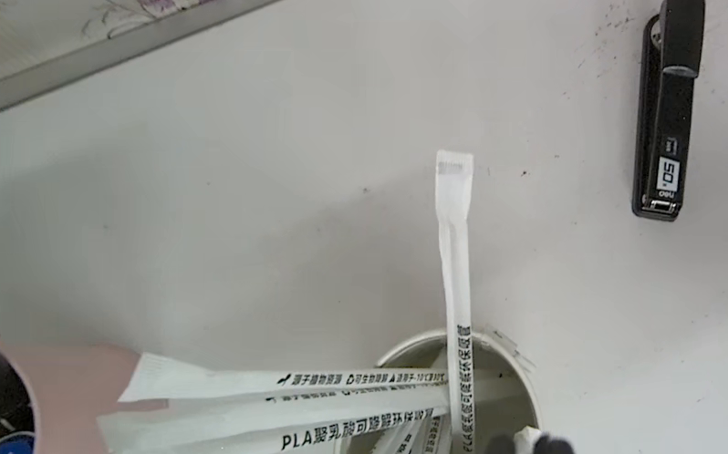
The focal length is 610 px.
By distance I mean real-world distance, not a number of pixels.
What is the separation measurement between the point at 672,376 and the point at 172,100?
386 mm

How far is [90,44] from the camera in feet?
1.723

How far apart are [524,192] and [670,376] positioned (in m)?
0.148

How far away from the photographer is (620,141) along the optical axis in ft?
1.349

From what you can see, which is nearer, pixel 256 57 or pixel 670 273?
pixel 670 273

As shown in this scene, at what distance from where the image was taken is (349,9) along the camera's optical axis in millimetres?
475

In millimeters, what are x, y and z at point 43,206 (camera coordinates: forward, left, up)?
(484, 198, 19)

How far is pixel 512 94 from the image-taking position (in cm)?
43.5

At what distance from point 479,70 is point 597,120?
0.095 metres

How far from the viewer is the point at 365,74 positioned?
0.461 metres

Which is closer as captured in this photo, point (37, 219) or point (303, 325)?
point (303, 325)

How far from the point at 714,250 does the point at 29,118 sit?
18.91 inches

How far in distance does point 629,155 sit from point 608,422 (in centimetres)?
16.7

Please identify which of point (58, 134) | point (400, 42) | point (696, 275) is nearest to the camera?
point (696, 275)

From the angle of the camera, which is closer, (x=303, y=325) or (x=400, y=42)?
(x=303, y=325)

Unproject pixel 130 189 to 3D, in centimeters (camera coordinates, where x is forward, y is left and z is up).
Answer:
(47.5, 14.6, 2.8)

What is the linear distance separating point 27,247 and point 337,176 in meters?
0.195

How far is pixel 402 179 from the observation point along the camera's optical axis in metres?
0.439

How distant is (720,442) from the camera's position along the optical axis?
36.4 cm

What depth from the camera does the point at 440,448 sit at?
32.6 cm

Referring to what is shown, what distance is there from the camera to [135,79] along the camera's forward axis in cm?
49.4

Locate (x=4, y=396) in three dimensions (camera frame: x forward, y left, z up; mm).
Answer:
(336, 145, -63)

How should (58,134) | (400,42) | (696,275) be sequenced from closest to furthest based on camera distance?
(696,275) < (400,42) < (58,134)
